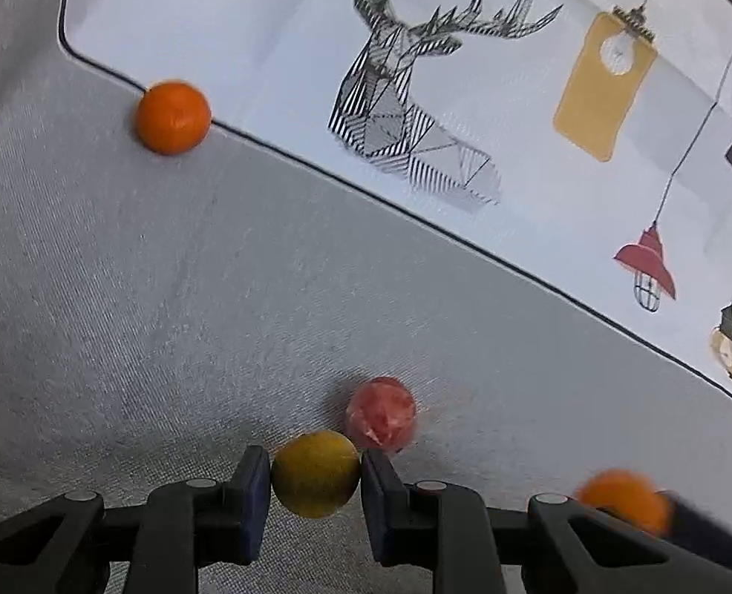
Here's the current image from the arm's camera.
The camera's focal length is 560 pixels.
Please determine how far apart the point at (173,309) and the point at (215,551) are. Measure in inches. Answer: ~5.4 in
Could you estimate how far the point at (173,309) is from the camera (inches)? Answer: I'd estimate 8.4 in.
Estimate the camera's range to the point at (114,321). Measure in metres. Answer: The depth is 0.198 m.
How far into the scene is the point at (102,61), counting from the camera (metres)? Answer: I'd say 0.254 m.
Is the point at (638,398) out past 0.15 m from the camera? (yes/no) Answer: yes
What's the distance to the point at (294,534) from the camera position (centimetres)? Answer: It's 19.1 cm away.
